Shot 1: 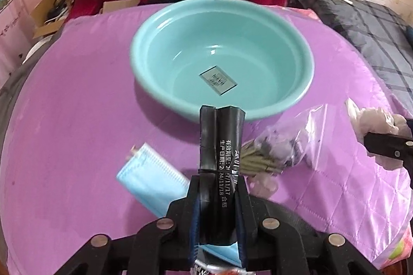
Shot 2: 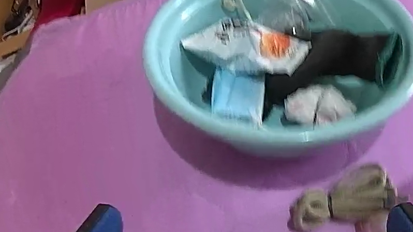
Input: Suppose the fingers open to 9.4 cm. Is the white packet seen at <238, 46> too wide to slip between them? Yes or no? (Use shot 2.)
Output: No
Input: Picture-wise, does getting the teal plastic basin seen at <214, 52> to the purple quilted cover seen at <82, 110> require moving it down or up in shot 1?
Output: down
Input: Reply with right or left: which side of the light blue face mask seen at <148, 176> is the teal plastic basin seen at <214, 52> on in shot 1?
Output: right
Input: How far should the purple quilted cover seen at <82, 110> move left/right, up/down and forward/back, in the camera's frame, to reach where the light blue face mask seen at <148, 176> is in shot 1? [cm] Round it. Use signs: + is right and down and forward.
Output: (17, 8, -12)
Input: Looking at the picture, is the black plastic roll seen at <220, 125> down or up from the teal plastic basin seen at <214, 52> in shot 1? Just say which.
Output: down
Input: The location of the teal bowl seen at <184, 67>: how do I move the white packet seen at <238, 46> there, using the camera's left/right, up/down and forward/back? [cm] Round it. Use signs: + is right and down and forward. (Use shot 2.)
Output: (-6, 2, 1)
